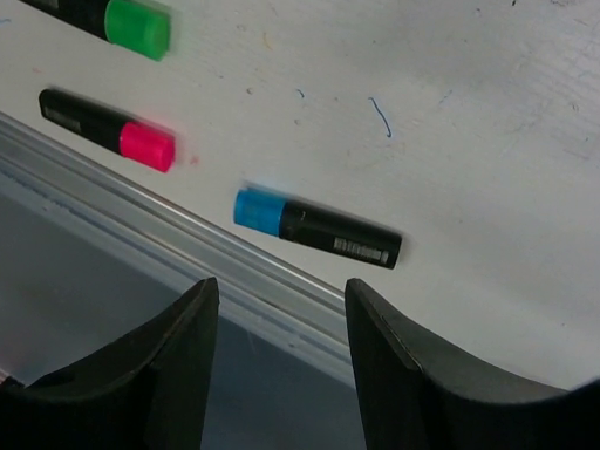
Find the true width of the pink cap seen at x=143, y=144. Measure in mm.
25 millimetres

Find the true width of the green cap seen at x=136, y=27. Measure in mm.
24 millimetres

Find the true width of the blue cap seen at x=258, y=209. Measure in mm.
31 millimetres

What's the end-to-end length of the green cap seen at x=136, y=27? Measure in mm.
36 millimetres

